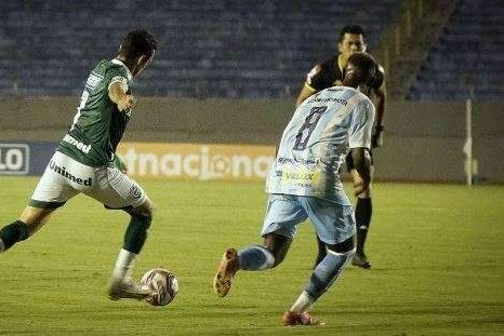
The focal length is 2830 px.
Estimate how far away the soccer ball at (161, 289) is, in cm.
1975.0
